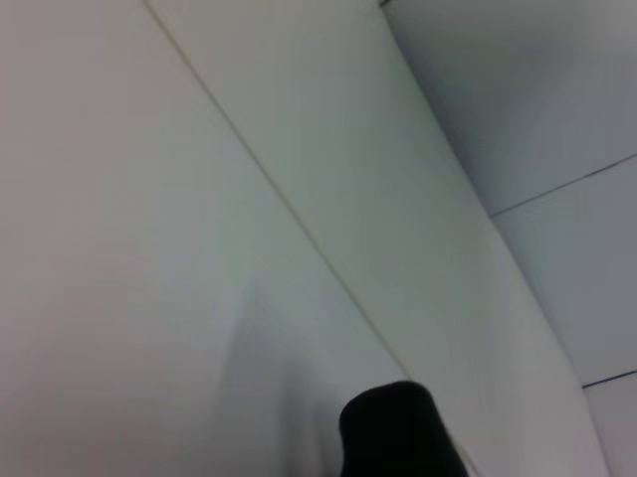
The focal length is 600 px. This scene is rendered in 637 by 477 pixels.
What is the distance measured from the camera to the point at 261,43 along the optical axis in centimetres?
37.0

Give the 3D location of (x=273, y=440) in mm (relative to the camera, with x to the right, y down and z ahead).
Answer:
(-14, 72, 220)

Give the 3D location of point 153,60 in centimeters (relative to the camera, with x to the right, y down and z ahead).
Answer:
(-6.5, -7.6, 25.3)

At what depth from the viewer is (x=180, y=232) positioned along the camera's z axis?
222mm

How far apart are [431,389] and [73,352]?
27.8 centimetres

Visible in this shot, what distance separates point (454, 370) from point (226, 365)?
0.279m

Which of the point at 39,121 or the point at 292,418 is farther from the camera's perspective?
the point at 292,418

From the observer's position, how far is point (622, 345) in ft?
3.331

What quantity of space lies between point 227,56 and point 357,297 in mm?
149

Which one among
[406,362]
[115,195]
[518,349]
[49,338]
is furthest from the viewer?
[518,349]

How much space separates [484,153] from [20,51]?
30.90 inches

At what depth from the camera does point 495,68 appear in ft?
2.711

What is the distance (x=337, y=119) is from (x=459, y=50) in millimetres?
448

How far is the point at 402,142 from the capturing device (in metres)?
0.611

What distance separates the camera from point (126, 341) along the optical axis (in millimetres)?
177

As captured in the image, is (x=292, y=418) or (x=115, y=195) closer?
(x=115, y=195)

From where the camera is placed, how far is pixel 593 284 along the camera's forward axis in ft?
3.184

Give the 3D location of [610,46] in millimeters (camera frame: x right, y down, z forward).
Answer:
(386, -254, 792)

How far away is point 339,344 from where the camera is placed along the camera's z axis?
0.987 feet

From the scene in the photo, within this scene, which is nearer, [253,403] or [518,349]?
[253,403]

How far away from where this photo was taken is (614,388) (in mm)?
1036

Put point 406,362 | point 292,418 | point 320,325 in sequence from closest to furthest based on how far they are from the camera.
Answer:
point 292,418
point 320,325
point 406,362

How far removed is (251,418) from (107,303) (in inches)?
2.73
